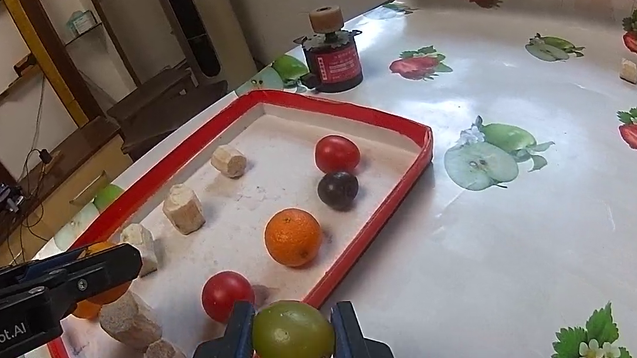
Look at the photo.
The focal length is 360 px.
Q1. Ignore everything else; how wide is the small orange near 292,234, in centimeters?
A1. Approximately 3.5 cm.

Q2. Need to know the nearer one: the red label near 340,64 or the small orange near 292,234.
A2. The small orange.

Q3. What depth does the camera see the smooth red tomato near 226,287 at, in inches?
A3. Approximately 8.1 in.

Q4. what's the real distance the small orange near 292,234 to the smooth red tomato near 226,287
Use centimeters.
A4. Approximately 5.0 cm.

